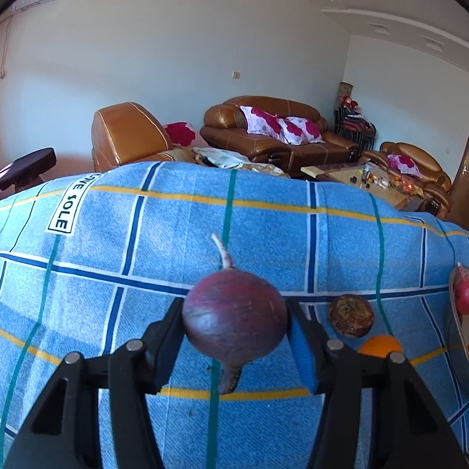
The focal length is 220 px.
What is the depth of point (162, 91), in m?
1.722
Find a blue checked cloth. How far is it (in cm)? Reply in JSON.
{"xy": [52, 277], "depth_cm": 14.3}
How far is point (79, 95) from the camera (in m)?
1.246
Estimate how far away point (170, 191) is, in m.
0.189
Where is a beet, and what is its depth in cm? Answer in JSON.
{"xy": [234, 315], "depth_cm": 9.0}
